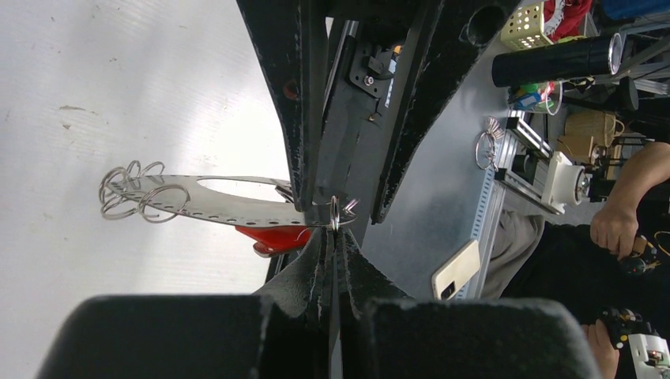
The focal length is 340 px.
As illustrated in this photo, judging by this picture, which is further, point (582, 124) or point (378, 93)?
point (582, 124)

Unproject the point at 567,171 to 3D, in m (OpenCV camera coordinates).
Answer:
(0.634, -0.058, 0.942)

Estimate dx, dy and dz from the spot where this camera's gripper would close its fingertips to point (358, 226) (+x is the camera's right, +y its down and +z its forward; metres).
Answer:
(0.031, 0.033, 0.377)

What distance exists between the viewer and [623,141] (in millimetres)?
3372

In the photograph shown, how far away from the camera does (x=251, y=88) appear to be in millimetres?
391

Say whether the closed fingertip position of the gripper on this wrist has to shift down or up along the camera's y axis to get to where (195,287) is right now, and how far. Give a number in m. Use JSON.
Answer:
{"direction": "down", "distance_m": 0.087}

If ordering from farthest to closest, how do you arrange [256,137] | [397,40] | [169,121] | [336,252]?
[397,40], [256,137], [169,121], [336,252]

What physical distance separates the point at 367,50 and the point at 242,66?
0.635 ft

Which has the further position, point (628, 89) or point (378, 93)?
point (628, 89)

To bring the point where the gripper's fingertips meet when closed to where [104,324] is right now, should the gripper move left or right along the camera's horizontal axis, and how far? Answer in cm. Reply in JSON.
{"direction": "left", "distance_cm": 2.1}

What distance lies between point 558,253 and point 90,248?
1.091 metres

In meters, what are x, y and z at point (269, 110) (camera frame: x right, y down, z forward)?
(-0.083, -0.098, 0.409)

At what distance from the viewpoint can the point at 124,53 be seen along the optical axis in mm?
310

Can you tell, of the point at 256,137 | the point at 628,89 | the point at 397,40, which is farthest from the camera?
the point at 628,89

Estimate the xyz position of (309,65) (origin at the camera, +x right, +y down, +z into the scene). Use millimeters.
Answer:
(-8, -35, 95)

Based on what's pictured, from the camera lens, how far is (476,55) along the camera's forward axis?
89 millimetres

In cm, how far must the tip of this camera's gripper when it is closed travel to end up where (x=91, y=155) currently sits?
27.2

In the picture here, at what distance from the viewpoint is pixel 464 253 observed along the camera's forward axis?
2.378 feet

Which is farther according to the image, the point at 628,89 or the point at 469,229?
the point at 628,89

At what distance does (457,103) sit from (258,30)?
2.085 ft

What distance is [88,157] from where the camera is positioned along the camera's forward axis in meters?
0.301

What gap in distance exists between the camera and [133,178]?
318 millimetres

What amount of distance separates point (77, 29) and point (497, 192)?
0.805 meters

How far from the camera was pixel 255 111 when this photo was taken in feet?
1.304

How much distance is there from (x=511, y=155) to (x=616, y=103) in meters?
2.406

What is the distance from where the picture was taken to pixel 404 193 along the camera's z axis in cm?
59.1

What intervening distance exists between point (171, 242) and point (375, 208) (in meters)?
0.297
